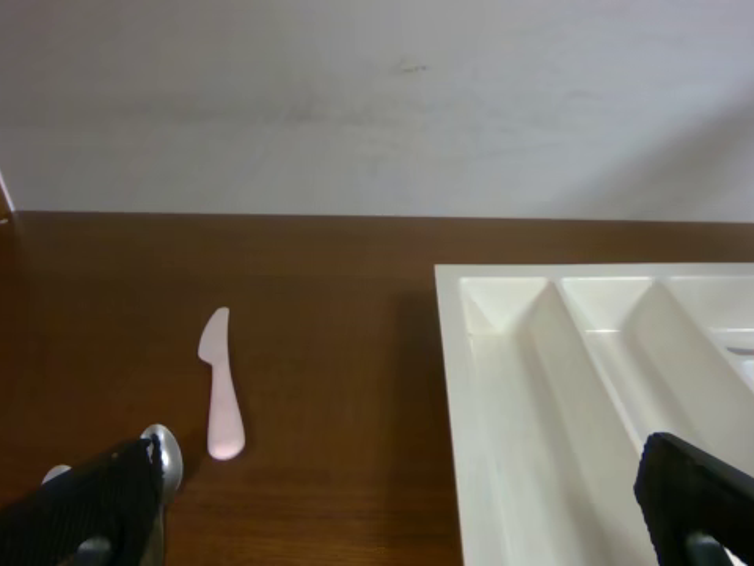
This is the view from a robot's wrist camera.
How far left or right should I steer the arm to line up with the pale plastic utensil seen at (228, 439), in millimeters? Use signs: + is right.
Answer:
-105
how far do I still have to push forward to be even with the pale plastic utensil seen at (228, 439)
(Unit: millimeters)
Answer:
164
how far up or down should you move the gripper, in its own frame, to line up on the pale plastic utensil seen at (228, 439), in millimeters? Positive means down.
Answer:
147
